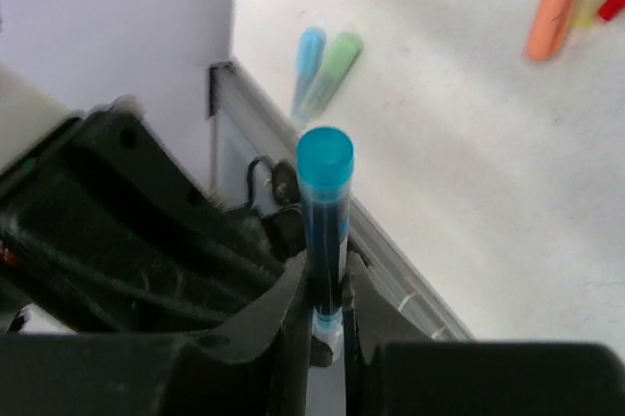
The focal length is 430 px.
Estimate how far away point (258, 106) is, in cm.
56.3
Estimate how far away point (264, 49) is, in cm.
51.2
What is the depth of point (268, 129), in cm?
56.2
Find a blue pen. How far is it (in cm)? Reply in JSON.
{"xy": [310, 46], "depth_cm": 42.6}
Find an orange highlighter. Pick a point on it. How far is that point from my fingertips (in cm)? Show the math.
Where the fingertips would meet: at (330, 263), depth ~ 14.9 cm
Orange highlighter: at (555, 10), depth ~ 24.3 cm
Ahead = object depth - fingertip depth = 24.3 - 14.9 = 9.4 cm
Right of the fingertips ~ 12.5 cm
Down from the fingertips ~ -13.5 cm
Total distance = sqrt(ahead**2 + right**2 + down**2) = sqrt(9.4**2 + 12.5**2 + (-13.5)**2) = 20.7 cm
